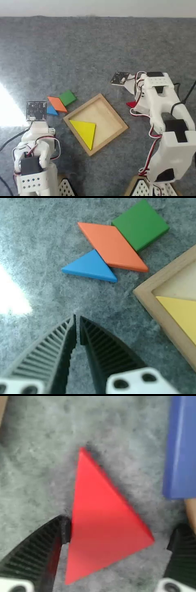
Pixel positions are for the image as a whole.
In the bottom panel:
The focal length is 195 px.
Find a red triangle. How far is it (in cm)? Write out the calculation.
Pixel: (101, 519)
Edge pixels: (71, 516), (145, 523)
Apparent size = sqrt((145 - 71)^2 + (523 - 516)^2) = 74 px
Physical size: about 4.6 cm
Distance from the camera = focal length * physical size / apparent size = 195 * 4.6 / 74 = 12.1 cm
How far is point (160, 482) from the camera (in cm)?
11.0
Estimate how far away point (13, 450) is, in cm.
10.4
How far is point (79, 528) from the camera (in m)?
0.115
